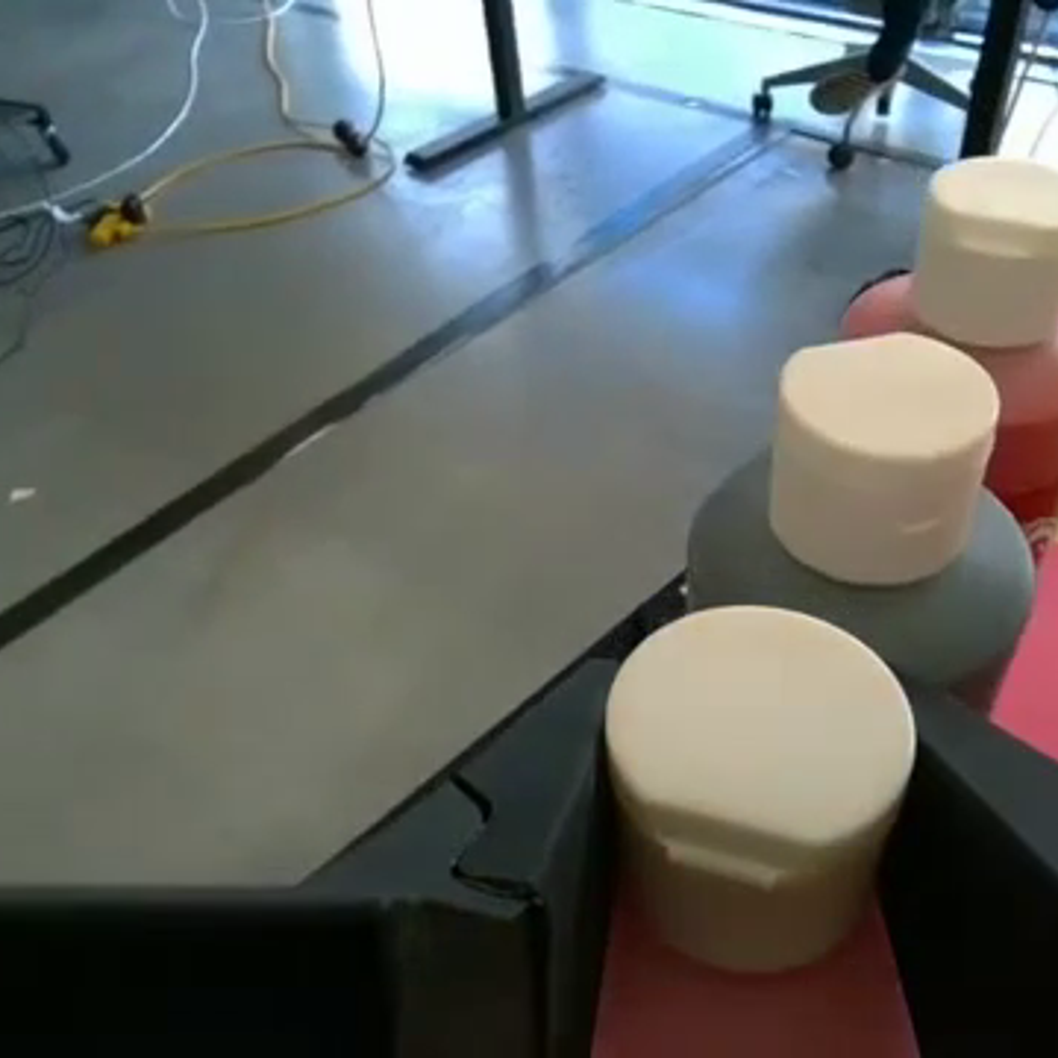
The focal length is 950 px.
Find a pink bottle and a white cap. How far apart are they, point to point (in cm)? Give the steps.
Pink bottle: pixel (980, 295), depth ≈ 15.6 cm
White cap: pixel (759, 715), depth ≈ 8.2 cm
Offset in the image plane ≈ 7.1 cm
Depth offset = 15.6 - 8.2 = 7.4 cm
Total distance = √(offset in the image plane² + depth offset²) = √(7.1² + 7.4²) = 10.3 cm
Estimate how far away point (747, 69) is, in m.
3.018
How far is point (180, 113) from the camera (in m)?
2.851
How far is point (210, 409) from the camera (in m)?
1.802
